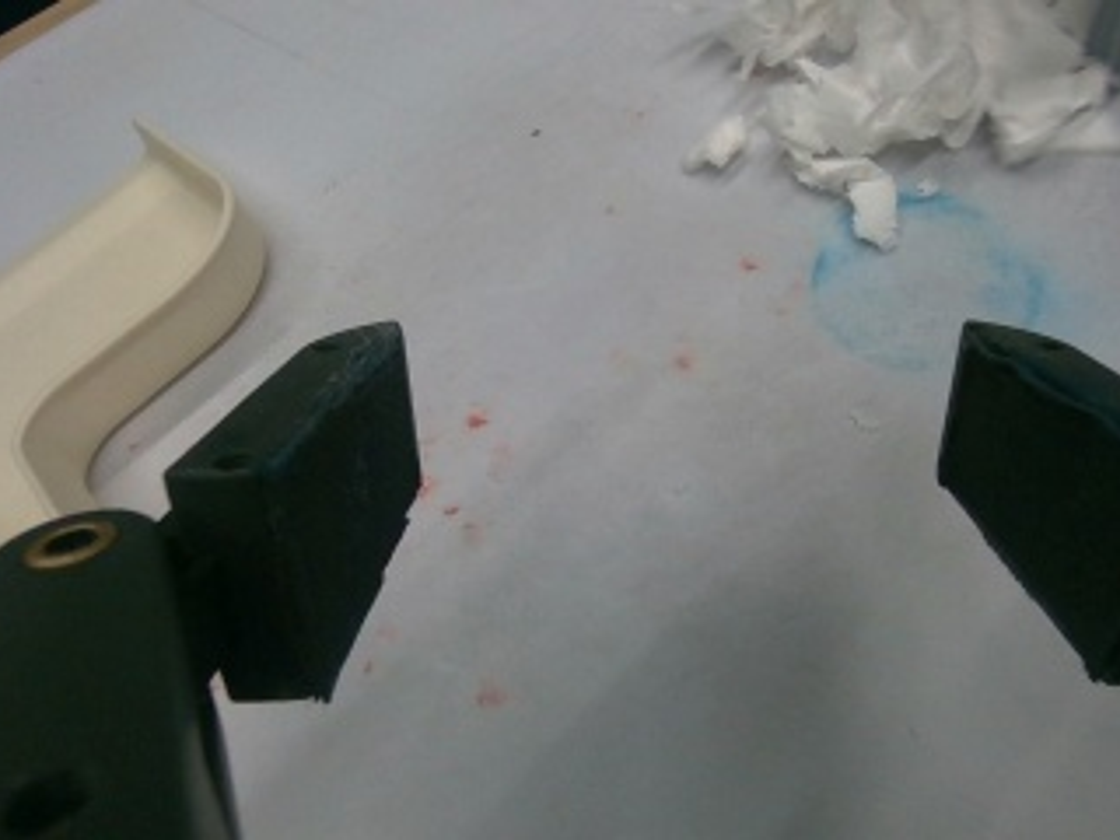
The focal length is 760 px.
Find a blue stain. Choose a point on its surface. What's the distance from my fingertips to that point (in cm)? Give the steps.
Where the fingertips would meet: pixel (674, 387), depth ≈ 10.8 cm
Blue stain: pixel (894, 299), depth ≈ 15.7 cm
Forward = object depth − fingertip depth = 15.7 − 10.8 = 4.9 cm
Right of the fingertips ≈ 4.8 cm
Down from the fingertips ≈ -2.0 cm
Straight-line distance = √(forward² + right² + down²) = √(4.9² + 4.8² + (-2.0)²) = 7.1 cm
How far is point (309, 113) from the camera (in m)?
0.250
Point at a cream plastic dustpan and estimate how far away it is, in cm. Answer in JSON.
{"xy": [96, 274], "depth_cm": 22.1}
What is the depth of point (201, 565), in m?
0.071
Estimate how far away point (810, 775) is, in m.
0.112
